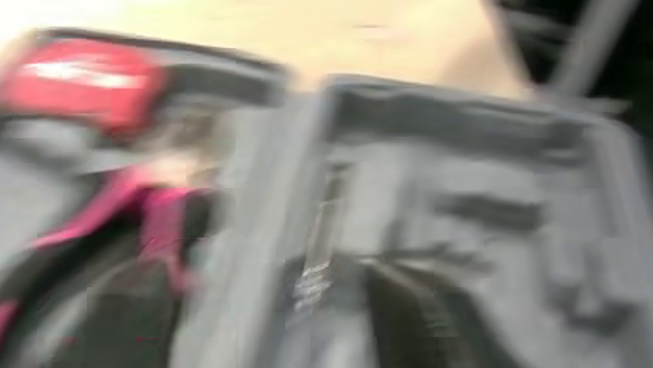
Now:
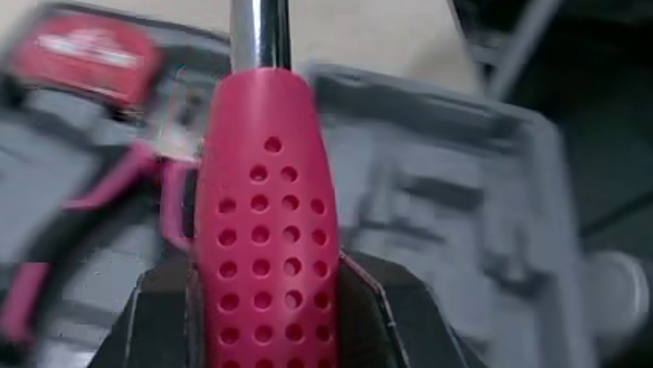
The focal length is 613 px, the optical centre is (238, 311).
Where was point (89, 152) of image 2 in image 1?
[73, 182]
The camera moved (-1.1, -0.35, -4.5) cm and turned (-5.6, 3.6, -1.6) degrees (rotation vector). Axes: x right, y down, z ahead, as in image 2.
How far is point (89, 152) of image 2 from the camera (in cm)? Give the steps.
Same point in image 1: (73, 182)
Lens distortion: small
Corrected for the turn = (73, 182) rotated by (5.6, -3.6, 1.6) degrees = (31, 109)
Parallax in x = 31 - 89 = -58 px
Pixels from centre = 31 - 238 = -207 px
Depth = (focal length * move right - pixels from centre * move ahead) / parallax = (613 * (-1.1) - (-207) * (-4.5)) / (-58) = (-674.3 - 931.5) / (-58) = -1605.8 / (-58) = 27.7 cm
